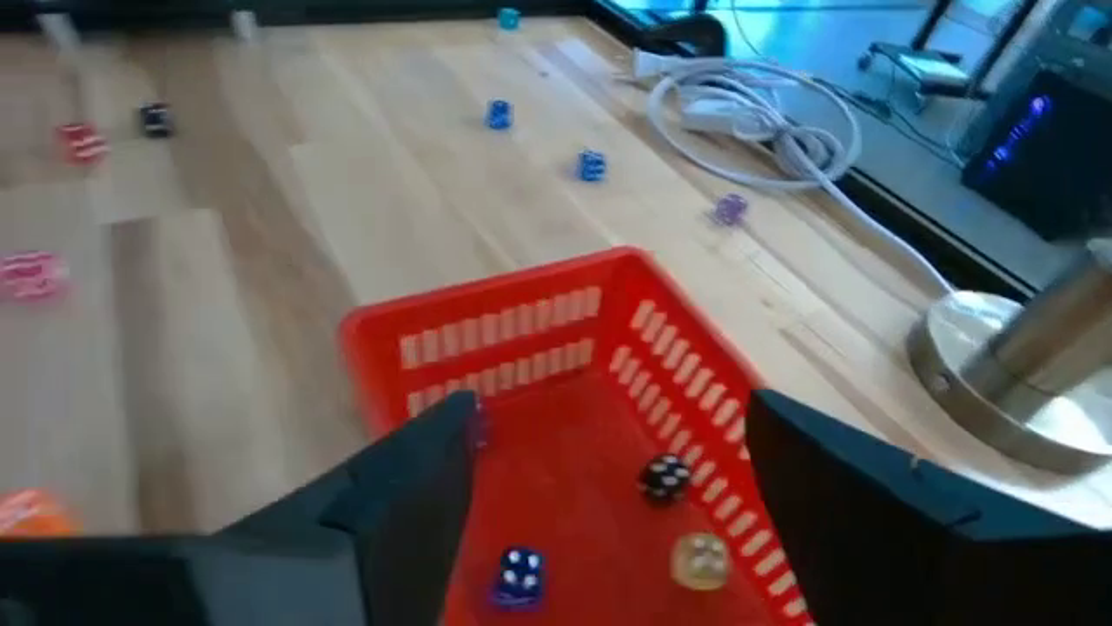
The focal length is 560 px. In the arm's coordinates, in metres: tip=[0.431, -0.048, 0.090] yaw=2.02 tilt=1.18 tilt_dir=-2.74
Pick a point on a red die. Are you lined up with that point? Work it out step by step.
Red die: pixel (32, 270)
Going straight down, the gripper lands at: (565, 595)
Offset right in the picture ≈ -0.214 m
Offset up in the picture ≈ 0.101 m
Picture right, in the arm's axes = (cos(yaw), sin(yaw)) = (cos(2.02), sin(2.02)) = (-0.434, 0.901)
Picture up, in the arm's axes = (-sin(yaw), cos(yaw)) = (-0.901, -0.434)
Move = offset right × picture right + offset up × picture up = -0.214 × (-0.434, 0.901) + 0.101 × (-0.901, -0.434) = (0.002, -0.237) m
New position = tip + move = (0.431, -0.048) + (0.002, -0.237) = (0.433, -0.285) m
Length of the move = √(0.002² + (-0.237)²) = 0.237 m
Lined up (within 0.02 m)? 0.237 ≥ 0.02, so no
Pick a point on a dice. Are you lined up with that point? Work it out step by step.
Dice: pixel (666, 475)
Going straight down, the gripper lands at: (565, 595)
Offset right in the picture ≈ 0.034 m
Offset up in the picture ≈ 0.037 m
Picture right, in the arm's axes = (cos(yaw), sin(yaw)) = (cos(2.02), sin(2.02)) = (-0.434, 0.901)
Picture up, in the arm's axes = (-sin(yaw), cos(yaw)) = (-0.901, -0.434)
Move = offset right × picture right + offset up × picture up = 0.034 × (-0.434, 0.901) + 0.037 × (-0.901, -0.434) = (-0.048, 0.015) m
New position = tip + move = (0.431, -0.048) + (-0.048, 0.015) = (0.383, -0.033) m
Length of the move = √((-0.048)² + 0.015²) = 0.050 m
Lined up (within 0.02 m)? 0.050 ≥ 0.02, so no
